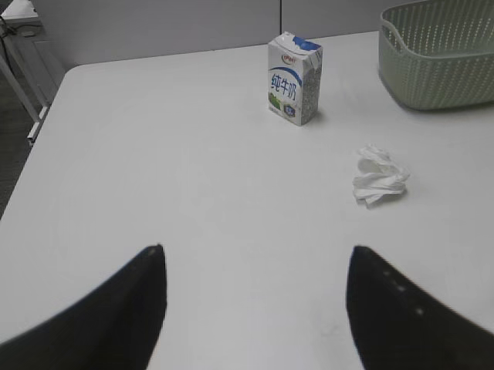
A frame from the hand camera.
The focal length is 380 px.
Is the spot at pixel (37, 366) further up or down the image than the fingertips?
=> down
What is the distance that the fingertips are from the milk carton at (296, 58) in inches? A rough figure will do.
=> 15 inches
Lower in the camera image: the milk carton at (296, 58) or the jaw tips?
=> the jaw tips
